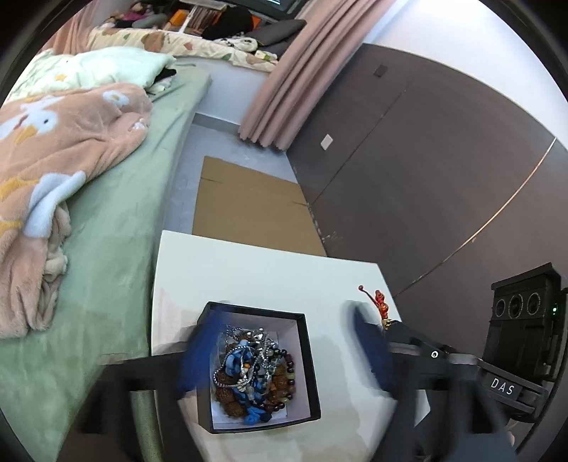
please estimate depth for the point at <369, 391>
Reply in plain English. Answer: Depth: 25.5 centimeters.
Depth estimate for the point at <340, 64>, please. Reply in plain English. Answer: It's 106.3 centimeters away.
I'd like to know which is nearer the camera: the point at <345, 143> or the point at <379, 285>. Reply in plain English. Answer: The point at <379, 285> is nearer the lens.
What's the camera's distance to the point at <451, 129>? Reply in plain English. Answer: Depth: 57.2 centimeters.
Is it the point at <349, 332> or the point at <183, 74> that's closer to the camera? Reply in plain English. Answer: That's the point at <349, 332>.
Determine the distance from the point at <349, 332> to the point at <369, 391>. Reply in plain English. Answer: Somewhere around 10.1 centimeters.
